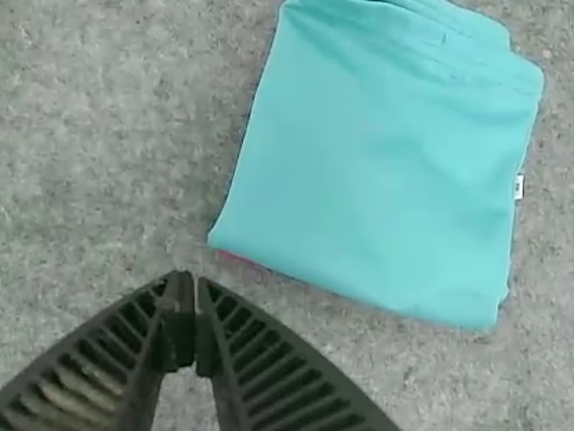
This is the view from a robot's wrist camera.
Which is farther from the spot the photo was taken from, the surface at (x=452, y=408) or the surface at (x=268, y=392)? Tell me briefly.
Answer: Looks like the surface at (x=452, y=408).
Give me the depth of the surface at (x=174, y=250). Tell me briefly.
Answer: Somewhere near 30.4 centimetres.
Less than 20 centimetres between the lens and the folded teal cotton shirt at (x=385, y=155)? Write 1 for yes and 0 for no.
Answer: 0
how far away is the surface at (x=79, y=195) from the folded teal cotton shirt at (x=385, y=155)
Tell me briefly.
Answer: My estimate is 14.9 centimetres.
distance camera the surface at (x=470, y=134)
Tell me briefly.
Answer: 32.3 centimetres or so.
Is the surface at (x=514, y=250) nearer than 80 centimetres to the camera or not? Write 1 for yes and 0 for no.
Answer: 1
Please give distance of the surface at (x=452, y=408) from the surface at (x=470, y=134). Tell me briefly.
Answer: approx 14.3 centimetres
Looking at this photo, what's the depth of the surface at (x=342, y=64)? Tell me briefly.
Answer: I'd say 30.9 centimetres.
